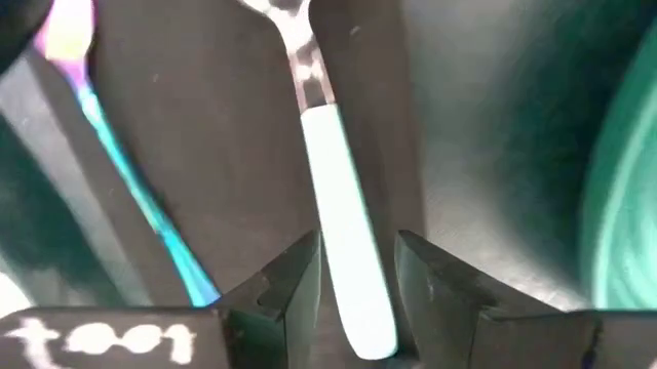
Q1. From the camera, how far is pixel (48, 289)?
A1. I'd estimate 144 mm.

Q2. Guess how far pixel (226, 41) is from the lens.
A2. 108 mm from the camera.

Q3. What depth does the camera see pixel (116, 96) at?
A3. Roughly 115 mm.

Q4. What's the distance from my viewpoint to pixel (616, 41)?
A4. I'd say 103 mm.

